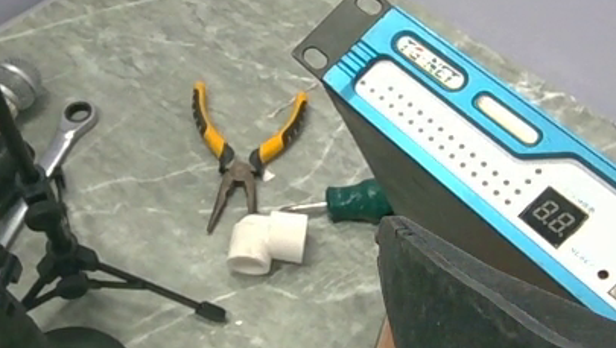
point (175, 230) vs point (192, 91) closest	point (175, 230)
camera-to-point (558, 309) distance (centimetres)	9.9
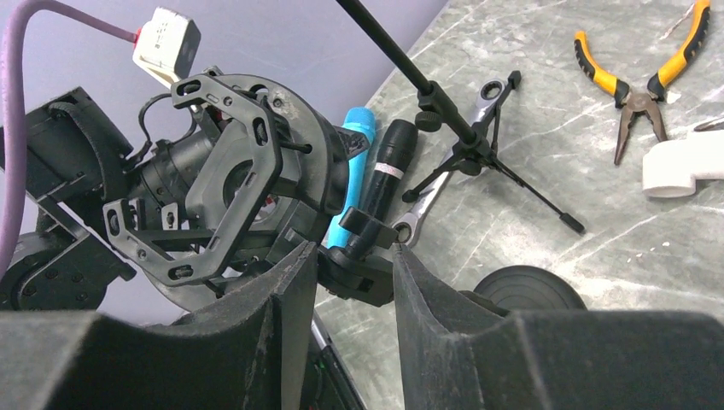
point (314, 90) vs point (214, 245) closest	point (214, 245)
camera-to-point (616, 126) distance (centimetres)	35.0
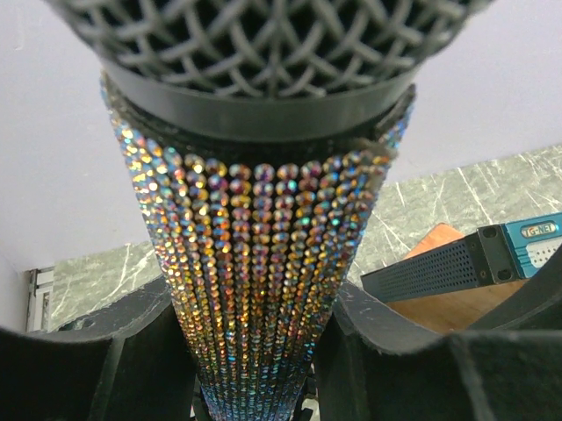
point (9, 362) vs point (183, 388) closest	point (9, 362)
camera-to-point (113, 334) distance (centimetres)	6.7
